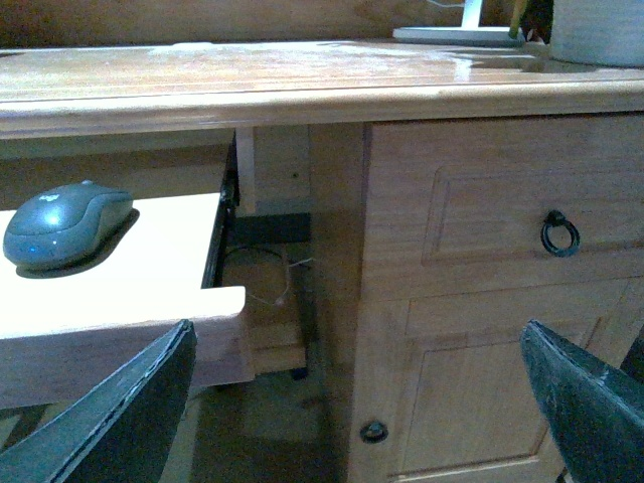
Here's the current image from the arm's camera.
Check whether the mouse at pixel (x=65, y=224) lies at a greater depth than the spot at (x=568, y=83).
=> no
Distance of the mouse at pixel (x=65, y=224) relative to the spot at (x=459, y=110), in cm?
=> 30.1 cm
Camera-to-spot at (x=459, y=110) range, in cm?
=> 33.0 cm
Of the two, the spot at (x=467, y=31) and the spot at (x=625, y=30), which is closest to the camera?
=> the spot at (x=625, y=30)
